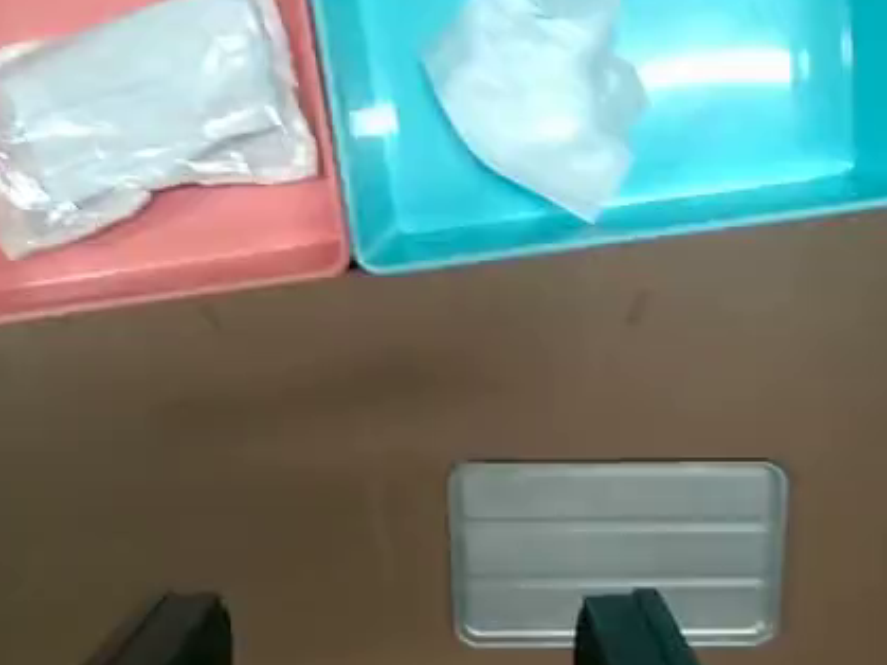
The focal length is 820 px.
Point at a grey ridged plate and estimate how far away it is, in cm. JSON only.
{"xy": [617, 549], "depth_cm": 59.3}
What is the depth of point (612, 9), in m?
0.50
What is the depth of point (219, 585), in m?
0.62
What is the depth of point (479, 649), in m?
0.62
